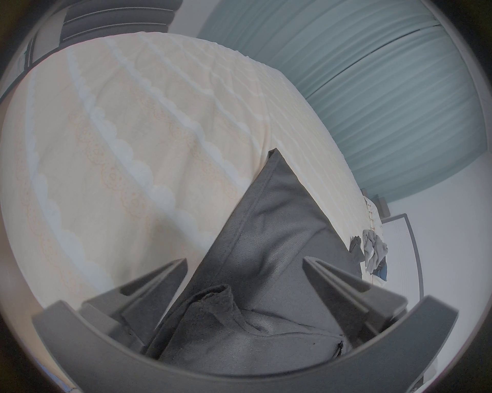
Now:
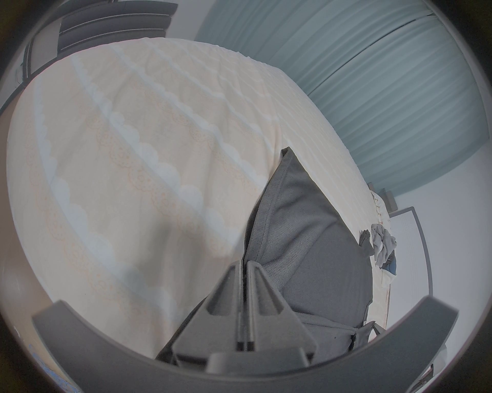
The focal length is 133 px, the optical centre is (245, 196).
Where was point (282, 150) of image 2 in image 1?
[269, 152]
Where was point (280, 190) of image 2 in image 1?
[263, 193]
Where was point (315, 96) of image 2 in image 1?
[313, 99]
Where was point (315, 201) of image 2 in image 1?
[302, 206]
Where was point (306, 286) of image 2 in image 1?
[287, 295]
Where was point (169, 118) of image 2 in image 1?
[150, 113]
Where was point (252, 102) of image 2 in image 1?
[243, 101]
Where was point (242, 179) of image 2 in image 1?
[222, 180]
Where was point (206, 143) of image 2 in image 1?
[186, 141]
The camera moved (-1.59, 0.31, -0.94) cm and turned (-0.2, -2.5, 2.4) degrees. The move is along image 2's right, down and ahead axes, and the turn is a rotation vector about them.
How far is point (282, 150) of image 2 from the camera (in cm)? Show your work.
In image 1: (269, 152)
Lens distortion: small
With the camera's turn undone = (269, 152) rotated by (0.2, 2.5, -2.4) degrees = (273, 150)
Disparity in x = 273 - 282 = -9 px, too small to triangulate
Estimated depth ≈ 19.9 cm
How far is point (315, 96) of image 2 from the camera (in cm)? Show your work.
In image 1: (313, 99)
Lens distortion: too large to triangulate
Estimated depth ≈ 102.7 cm
